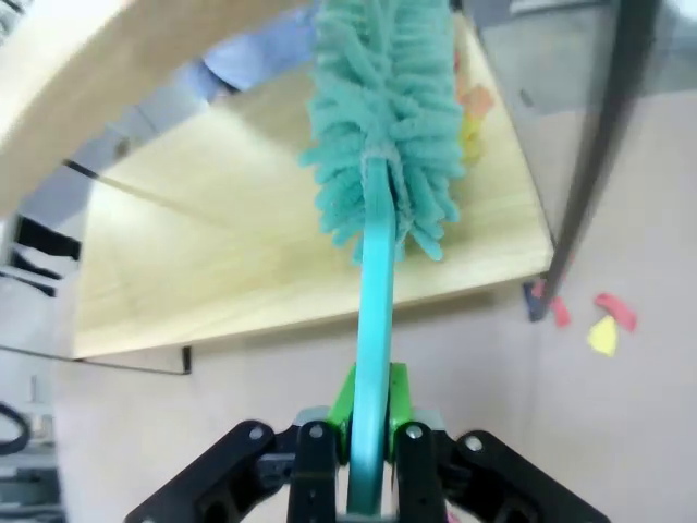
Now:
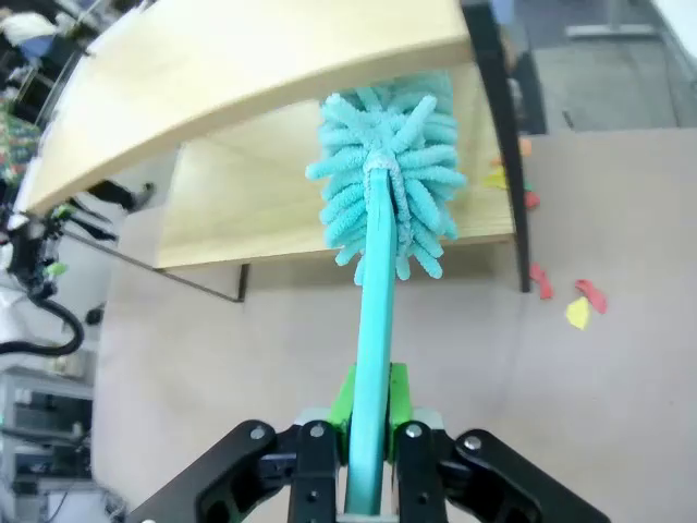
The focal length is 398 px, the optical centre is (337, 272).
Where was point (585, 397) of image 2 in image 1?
[623, 437]
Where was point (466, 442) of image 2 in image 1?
on the gripper
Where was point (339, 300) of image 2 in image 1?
[303, 356]
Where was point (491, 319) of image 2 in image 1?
[497, 362]
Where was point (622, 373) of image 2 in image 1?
[663, 400]
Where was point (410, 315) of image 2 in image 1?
hidden
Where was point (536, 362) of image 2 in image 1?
[560, 406]
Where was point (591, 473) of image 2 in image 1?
[637, 518]
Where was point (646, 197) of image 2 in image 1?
[663, 179]
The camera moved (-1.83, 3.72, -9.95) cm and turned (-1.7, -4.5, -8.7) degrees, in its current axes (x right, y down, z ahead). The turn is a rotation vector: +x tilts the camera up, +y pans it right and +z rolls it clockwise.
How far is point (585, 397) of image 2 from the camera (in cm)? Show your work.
In image 1: (623, 437)
Lens distortion: too large to triangulate
Estimated depth ≈ 32.8 cm
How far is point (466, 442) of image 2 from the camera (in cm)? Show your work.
In image 1: it moves with the camera, so can't triangulate
Estimated depth ≈ 9.3 cm
